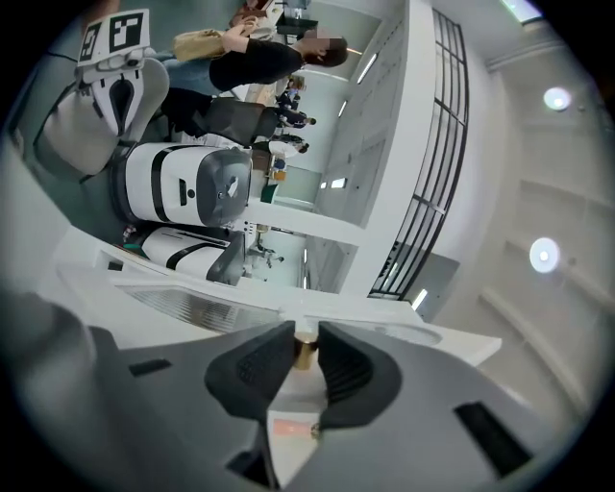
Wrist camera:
How much distance separates the camera from the ribbed panel at (192, 307) (metres)? Just the number.

0.29

How much distance separates the camera from the surface at (363, 143) (metres)? Just the number.

2.32

How much distance separates the camera from the surface at (222, 232) (metres)? Just the number.

1.31

How much distance separates the camera from the surface at (381, 220) (metres)? Just the number.

1.58

How much distance separates the camera from the surface at (415, 258) (metres)? Just the number.

2.03

